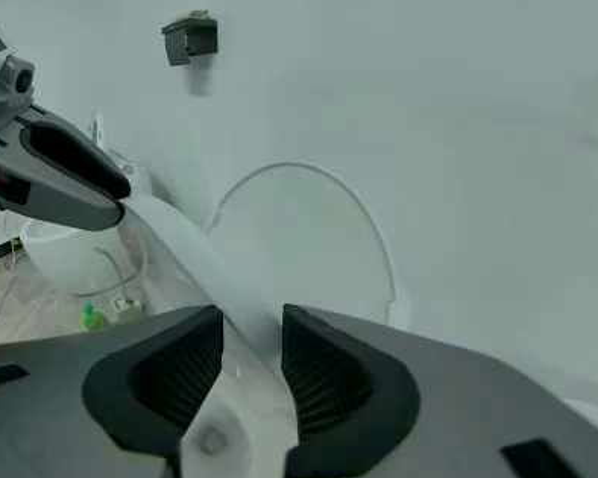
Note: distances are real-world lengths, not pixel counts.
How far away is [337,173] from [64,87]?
164.7 cm

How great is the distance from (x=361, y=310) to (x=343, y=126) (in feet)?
1.251

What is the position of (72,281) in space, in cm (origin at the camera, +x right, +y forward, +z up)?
(-99.0, 73.9, -24.1)

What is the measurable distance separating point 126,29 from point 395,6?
1.277 m

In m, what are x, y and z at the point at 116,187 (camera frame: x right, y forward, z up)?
(-0.147, 0.146, 0.038)

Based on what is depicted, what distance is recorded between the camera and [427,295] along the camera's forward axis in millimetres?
564

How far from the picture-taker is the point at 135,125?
3.204 ft

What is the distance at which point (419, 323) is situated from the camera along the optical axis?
61.7 centimetres

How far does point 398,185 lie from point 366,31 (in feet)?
1.047

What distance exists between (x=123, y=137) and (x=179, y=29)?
1087 mm

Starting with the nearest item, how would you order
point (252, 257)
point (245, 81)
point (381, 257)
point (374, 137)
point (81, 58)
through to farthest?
1. point (381, 257)
2. point (252, 257)
3. point (374, 137)
4. point (245, 81)
5. point (81, 58)

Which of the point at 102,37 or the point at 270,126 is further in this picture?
the point at 102,37

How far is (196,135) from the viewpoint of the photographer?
0.746 m

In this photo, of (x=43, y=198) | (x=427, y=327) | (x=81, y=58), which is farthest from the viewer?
(x=81, y=58)

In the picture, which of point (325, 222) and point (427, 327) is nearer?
point (325, 222)

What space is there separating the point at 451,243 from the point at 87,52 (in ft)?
6.368

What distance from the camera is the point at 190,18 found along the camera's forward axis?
0.402 metres

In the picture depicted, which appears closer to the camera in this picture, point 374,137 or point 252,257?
point 252,257

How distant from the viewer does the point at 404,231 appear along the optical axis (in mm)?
523

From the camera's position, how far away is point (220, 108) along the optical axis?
625 millimetres

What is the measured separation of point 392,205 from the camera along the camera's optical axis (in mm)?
510

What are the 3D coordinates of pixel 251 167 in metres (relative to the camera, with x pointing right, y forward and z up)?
(-0.146, 0.683, 0.222)

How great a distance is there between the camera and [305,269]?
30.7 centimetres
